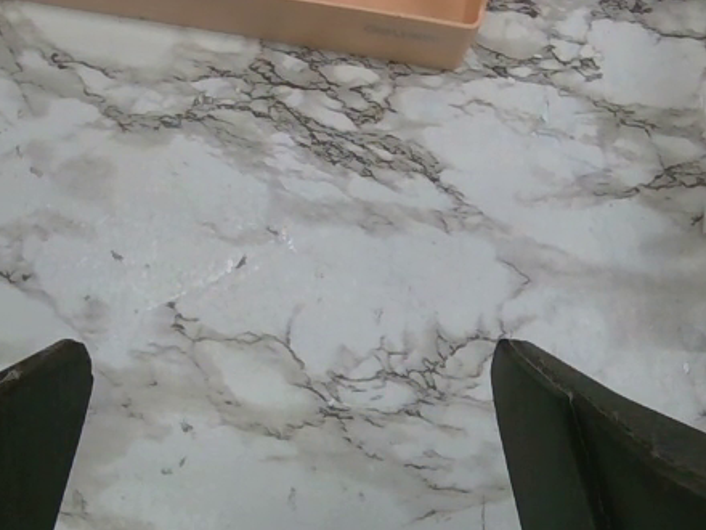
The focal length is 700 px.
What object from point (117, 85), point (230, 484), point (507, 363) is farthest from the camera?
point (117, 85)

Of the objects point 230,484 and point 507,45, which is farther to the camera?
point 507,45

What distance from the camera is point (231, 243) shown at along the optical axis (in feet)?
1.013

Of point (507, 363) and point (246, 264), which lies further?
point (246, 264)

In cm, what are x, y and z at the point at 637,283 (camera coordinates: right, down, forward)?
(12.7, 0.8, 31.5)

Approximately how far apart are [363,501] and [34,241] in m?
0.184

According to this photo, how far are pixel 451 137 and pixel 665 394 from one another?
0.485ft

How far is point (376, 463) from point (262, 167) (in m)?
0.140

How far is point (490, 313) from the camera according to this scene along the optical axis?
310mm

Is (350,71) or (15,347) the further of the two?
(350,71)

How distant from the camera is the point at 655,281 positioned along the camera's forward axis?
12.44 inches

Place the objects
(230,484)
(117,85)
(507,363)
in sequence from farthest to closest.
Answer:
(117,85) → (230,484) → (507,363)

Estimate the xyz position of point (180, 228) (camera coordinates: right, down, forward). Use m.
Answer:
(-0.077, -0.016, 0.308)

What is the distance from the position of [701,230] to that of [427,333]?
13.5 centimetres

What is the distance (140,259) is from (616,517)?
25.3 centimetres

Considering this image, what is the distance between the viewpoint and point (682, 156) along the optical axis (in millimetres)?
325

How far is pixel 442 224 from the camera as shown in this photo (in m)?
0.315

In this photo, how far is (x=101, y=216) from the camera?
307 mm

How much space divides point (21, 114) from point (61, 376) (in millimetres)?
225

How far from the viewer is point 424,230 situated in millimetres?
314

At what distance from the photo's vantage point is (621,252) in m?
0.317

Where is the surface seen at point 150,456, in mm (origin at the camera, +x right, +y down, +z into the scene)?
(-87, 82, 294)

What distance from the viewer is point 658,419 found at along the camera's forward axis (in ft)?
0.327
